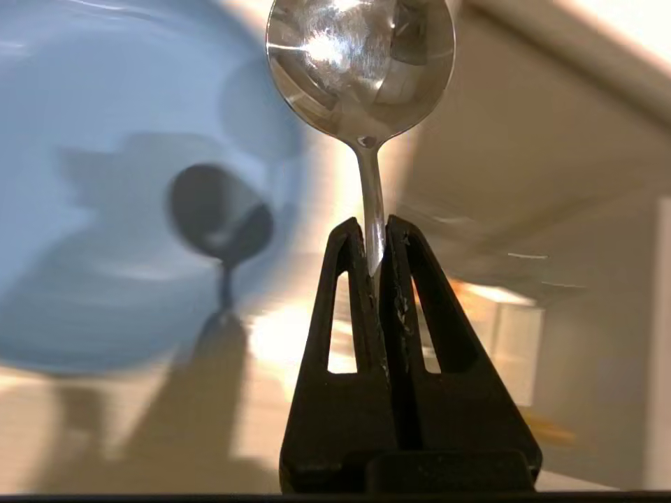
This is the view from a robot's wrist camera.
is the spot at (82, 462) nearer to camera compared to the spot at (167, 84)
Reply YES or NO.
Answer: YES
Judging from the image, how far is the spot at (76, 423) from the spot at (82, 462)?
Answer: 1.8 cm
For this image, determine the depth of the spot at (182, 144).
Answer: 23.1 cm
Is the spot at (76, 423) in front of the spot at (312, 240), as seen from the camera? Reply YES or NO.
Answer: YES
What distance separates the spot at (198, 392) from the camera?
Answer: 21.7 cm
